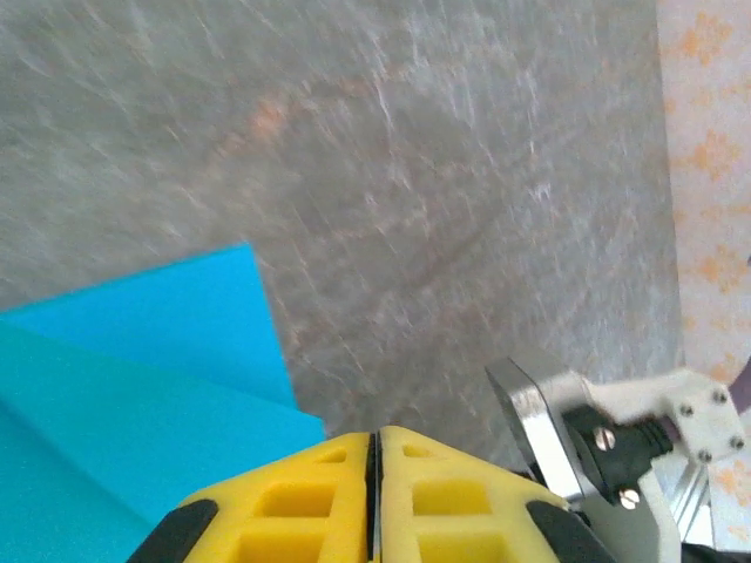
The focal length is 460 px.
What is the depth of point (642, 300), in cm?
45.1
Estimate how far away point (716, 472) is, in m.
0.619
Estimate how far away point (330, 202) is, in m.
0.174
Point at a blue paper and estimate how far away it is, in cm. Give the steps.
Pixel: (155, 434)
Endpoints: (126, 506), (164, 370)
Apparent size = √((164 - 126)² + (506 - 370)²) = 141 px
Physical size ≈ 3.5 cm
Distance = focal length · physical size / apparent size = 460 · 3.5 / 141 = 11.4 cm
